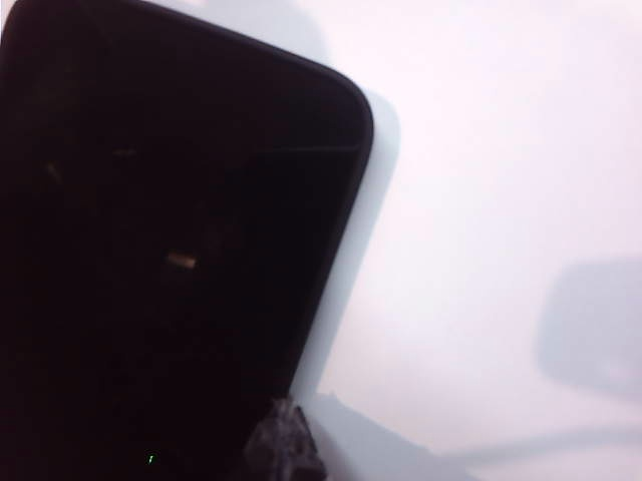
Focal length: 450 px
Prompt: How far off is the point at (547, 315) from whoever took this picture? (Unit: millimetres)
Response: 96 millimetres.

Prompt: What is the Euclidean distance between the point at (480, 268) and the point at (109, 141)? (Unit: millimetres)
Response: 86 millimetres.

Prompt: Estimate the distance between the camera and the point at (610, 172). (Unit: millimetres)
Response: 92 millimetres.

